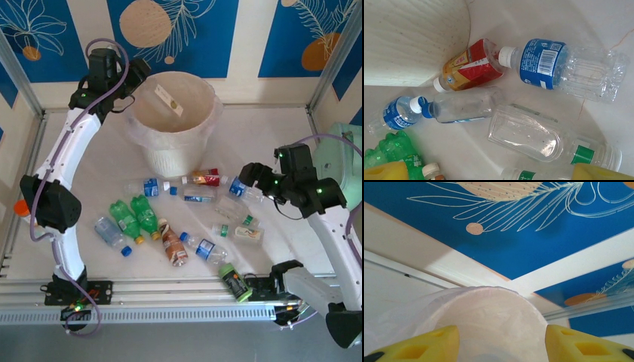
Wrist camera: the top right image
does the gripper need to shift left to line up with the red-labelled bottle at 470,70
yes
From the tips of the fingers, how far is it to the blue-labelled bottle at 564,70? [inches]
7.2
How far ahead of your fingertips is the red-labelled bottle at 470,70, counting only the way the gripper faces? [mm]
224
